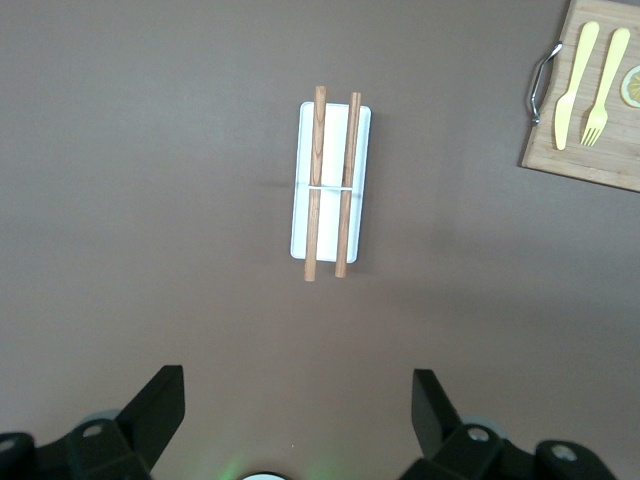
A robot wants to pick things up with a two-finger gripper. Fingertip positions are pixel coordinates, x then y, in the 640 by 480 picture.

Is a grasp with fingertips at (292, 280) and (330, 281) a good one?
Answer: No

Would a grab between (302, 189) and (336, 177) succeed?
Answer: Yes

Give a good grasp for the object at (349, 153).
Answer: [[302, 186], [359, 190]]

